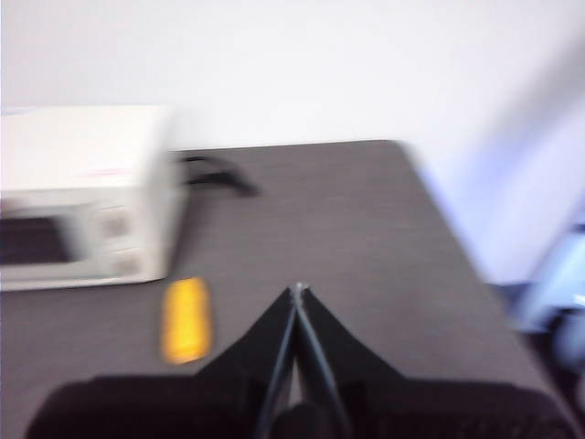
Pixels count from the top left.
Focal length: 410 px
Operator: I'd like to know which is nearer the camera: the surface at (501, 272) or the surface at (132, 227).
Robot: surface at (132, 227)
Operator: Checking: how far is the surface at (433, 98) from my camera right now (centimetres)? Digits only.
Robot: 92.8
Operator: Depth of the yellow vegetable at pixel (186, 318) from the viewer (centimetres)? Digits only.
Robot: 55.4
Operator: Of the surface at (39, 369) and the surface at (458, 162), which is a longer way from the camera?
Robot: surface at (458, 162)
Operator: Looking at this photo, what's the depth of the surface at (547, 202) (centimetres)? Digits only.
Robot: 120.8
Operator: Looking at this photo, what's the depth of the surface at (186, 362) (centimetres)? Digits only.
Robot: 54.7
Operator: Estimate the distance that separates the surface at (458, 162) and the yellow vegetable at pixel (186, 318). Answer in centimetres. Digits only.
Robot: 80.0
